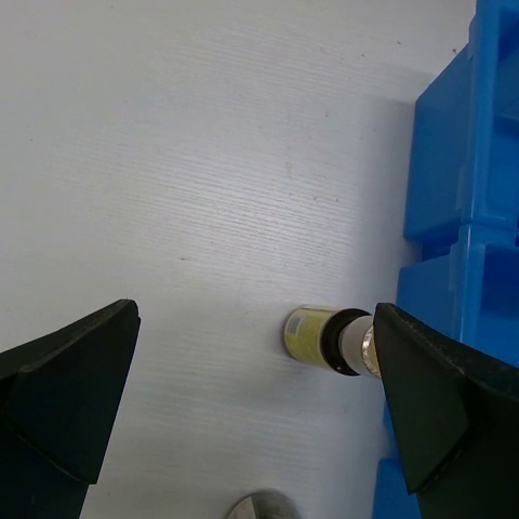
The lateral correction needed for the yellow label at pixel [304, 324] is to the right.
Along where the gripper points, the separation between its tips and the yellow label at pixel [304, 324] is 6.4 cm.
